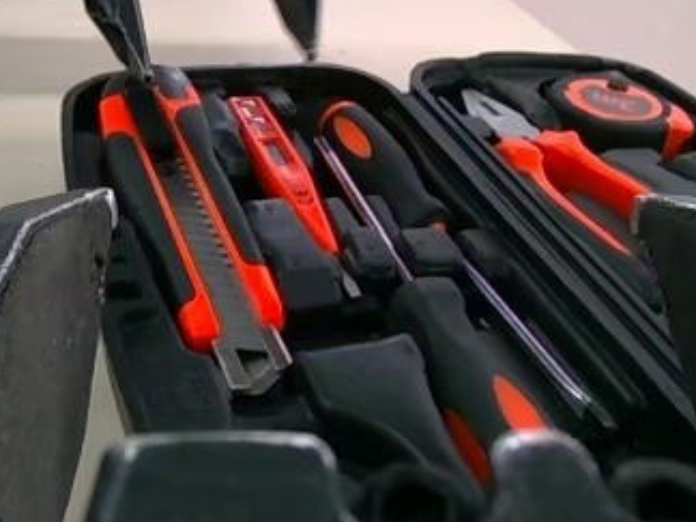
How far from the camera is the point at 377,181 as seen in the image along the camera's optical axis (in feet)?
1.017

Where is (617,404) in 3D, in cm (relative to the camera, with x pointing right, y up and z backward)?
(7.5, -3.9, -24.1)

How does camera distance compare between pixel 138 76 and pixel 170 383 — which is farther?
pixel 138 76

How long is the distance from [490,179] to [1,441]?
0.267 m

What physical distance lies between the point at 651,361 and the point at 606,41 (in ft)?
1.188

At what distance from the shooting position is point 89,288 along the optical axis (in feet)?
0.308

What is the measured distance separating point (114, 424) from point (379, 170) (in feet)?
0.438

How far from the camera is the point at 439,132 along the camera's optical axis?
33.7cm

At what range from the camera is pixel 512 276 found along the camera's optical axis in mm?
280

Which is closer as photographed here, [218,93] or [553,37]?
[218,93]

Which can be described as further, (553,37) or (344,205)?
(553,37)

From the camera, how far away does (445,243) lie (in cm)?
28.0

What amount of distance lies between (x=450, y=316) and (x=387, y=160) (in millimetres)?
87

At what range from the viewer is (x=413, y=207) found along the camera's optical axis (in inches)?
11.72

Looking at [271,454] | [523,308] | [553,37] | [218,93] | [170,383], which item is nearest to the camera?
[271,454]

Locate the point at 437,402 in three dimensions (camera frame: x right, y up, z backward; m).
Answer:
(0.024, -0.038, -0.235)

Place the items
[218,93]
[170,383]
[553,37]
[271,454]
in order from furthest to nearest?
[553,37]
[218,93]
[170,383]
[271,454]

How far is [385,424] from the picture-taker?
217mm

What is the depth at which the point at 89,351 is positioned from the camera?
93 mm

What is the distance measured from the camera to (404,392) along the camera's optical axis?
0.738ft

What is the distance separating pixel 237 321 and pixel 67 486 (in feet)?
0.492

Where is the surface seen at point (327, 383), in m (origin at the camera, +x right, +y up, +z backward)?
(-0.005, -0.031, -0.224)

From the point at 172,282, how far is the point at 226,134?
0.095 metres
